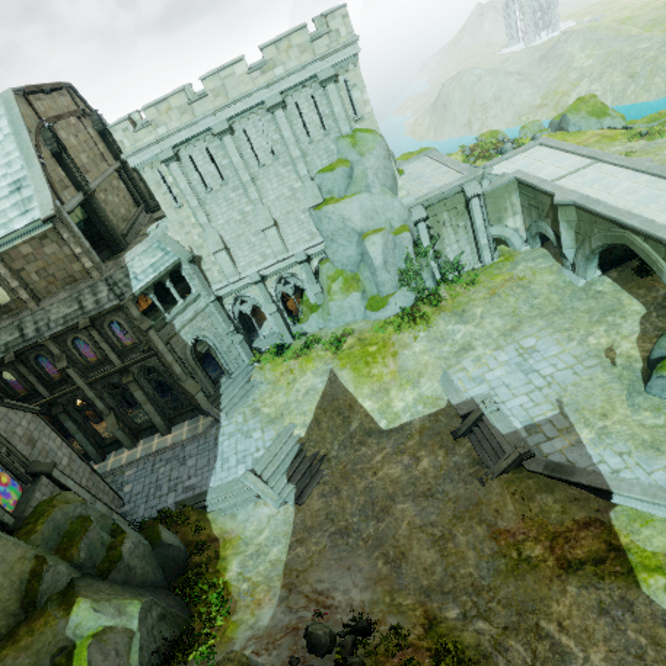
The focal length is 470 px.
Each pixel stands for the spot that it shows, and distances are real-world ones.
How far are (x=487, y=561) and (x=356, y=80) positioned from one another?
2430cm

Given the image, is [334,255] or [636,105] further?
[636,105]

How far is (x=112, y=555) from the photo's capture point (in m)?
17.9

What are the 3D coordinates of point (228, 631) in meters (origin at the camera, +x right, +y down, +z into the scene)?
(-4.01, 11.33, 17.10)

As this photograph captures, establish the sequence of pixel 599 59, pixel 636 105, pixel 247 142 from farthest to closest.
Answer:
1. pixel 599 59
2. pixel 636 105
3. pixel 247 142

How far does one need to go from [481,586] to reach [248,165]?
2380 cm

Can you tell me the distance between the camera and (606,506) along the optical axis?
1789 cm

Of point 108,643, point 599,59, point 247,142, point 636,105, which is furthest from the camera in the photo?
point 599,59

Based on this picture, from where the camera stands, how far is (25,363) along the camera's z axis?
26360 millimetres

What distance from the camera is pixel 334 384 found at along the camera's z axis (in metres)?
27.1

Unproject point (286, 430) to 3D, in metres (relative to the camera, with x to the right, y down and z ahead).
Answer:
(-2.72, 5.55, 26.18)

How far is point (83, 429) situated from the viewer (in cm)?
2904

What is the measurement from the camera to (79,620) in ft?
48.9

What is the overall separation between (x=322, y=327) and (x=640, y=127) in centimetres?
3337

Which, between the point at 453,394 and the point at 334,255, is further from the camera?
the point at 334,255

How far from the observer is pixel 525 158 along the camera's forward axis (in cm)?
3211

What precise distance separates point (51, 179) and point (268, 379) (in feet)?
56.0

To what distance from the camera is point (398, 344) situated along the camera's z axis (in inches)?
1078

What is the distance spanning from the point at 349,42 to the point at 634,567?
2610cm

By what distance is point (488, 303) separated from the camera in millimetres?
28371

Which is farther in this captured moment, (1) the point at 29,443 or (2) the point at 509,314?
(2) the point at 509,314

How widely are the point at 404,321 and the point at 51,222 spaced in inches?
806

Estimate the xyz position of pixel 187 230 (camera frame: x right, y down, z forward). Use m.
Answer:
(-9.00, -6.23, 28.10)
